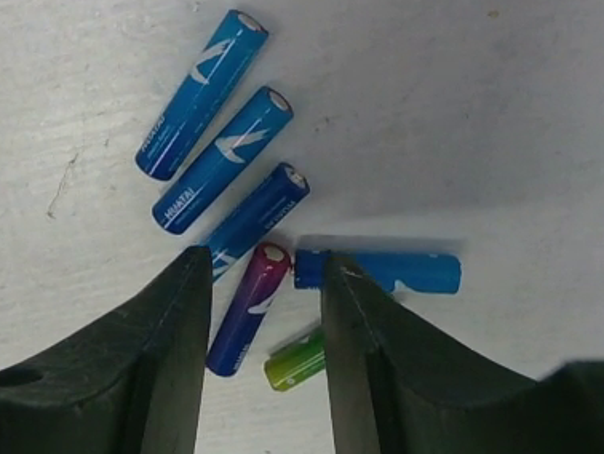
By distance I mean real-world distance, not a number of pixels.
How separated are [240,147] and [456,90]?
52 millimetres

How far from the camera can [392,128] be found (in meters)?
0.151

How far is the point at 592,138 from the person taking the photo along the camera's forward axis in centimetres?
15.4

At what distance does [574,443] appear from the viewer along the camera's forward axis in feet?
0.112

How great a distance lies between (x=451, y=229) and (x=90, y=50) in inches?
3.94

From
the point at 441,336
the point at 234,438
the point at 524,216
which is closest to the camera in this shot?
the point at 441,336

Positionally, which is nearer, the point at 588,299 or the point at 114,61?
the point at 114,61

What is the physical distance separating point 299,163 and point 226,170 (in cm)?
1.9

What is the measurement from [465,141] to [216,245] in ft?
0.218

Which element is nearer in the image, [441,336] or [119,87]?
[441,336]

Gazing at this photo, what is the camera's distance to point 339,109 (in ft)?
0.485

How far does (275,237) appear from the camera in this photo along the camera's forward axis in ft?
0.546

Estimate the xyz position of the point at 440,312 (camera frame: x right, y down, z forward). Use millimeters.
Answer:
(39, 24, 183)

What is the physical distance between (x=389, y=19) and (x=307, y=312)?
3.30 inches

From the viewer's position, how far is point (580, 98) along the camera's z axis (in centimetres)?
14.8

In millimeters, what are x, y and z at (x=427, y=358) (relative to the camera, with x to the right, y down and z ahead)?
(16, 17, 83)

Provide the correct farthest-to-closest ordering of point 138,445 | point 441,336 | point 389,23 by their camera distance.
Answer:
point 389,23 > point 441,336 > point 138,445

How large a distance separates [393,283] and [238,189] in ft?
0.155

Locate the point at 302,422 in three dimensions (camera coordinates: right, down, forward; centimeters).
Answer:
(0.0, 6.3, 20.7)

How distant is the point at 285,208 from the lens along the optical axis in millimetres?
154

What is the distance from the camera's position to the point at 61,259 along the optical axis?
0.170m

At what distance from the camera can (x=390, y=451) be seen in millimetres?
67

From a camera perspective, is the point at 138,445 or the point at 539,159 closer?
the point at 138,445
